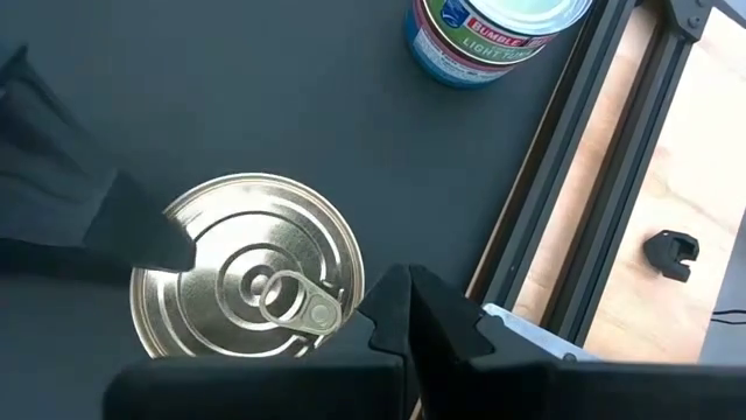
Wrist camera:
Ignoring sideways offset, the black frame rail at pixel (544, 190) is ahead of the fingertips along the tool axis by 132 millimeters.
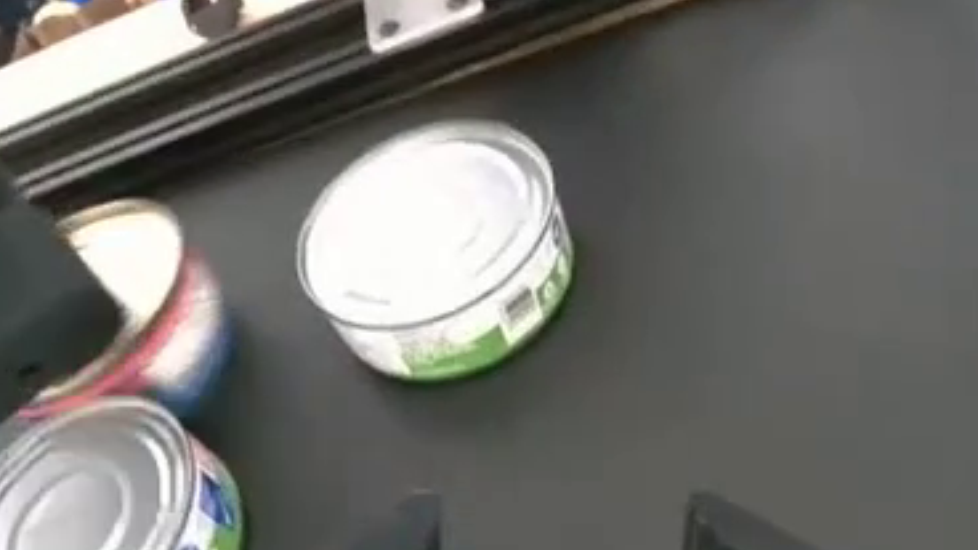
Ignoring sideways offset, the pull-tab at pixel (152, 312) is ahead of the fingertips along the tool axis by 172 millimeters.
